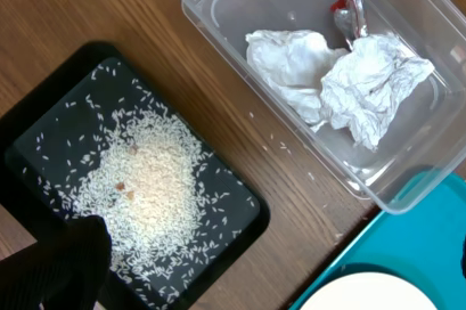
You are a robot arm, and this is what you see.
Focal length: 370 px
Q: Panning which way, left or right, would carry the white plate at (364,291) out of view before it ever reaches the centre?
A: left
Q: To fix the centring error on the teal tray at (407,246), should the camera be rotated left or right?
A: right
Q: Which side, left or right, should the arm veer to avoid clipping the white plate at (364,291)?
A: left
